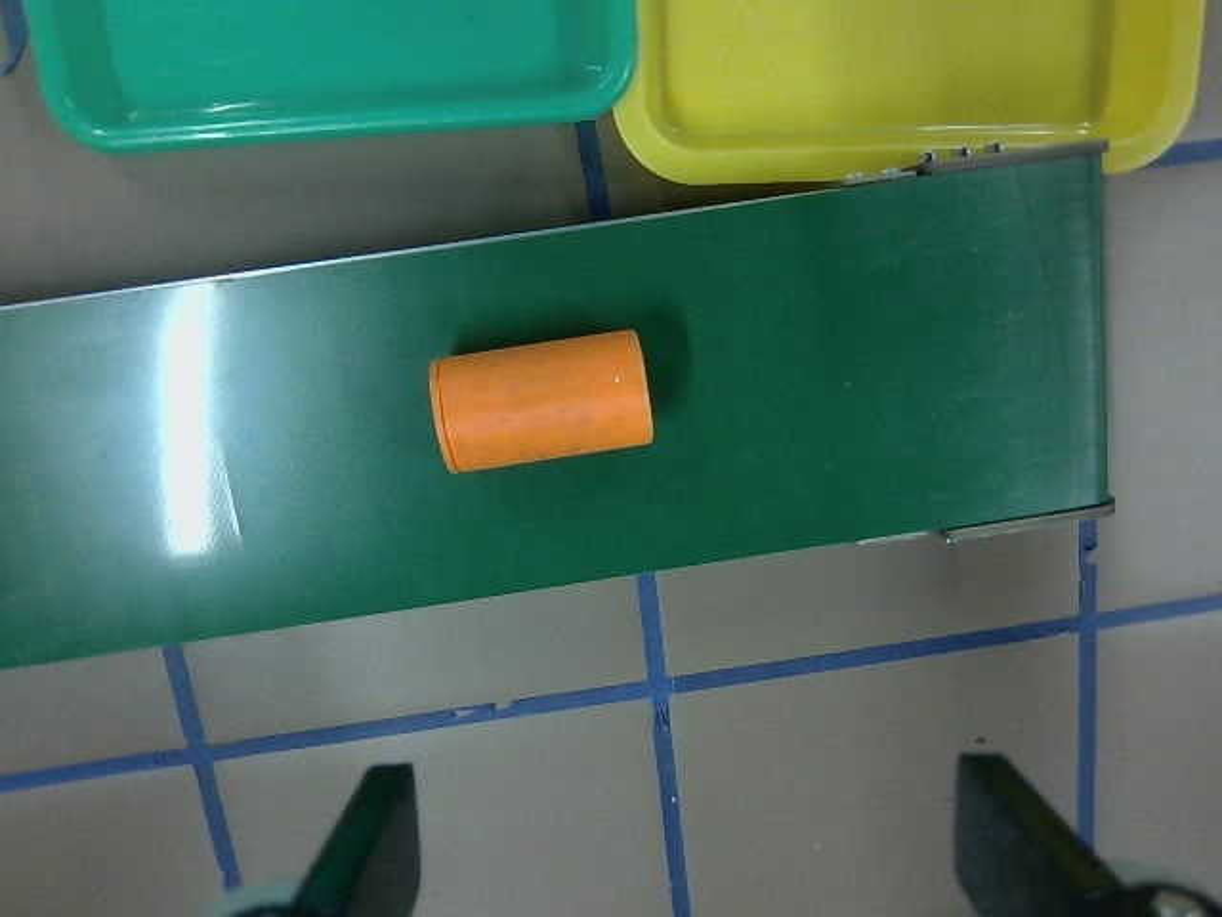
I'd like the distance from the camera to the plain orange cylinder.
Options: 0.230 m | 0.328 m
0.328 m
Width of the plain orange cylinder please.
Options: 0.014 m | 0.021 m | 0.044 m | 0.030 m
0.044 m
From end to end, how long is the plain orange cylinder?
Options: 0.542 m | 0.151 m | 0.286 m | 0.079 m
0.079 m
